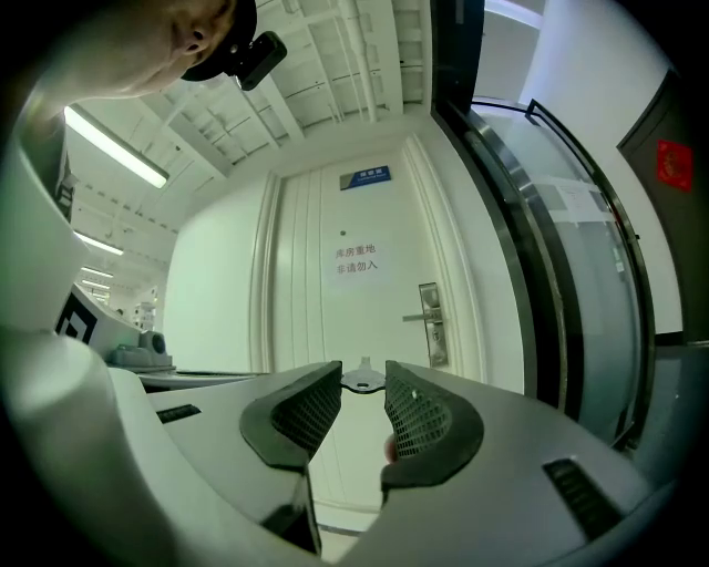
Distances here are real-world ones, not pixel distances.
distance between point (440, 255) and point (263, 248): 89 centimetres
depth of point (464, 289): 56 centimetres
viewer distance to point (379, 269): 71 centimetres
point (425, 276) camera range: 66 centimetres
